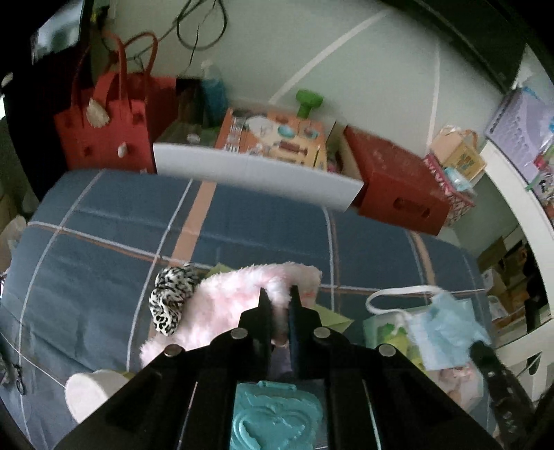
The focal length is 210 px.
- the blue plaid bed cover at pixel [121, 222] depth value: 252 millimetres
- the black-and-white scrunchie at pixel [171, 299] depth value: 174 millimetres
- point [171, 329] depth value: 165 millimetres
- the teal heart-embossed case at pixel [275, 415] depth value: 111 millimetres
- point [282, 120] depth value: 437 millimetres
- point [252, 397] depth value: 117 millimetres
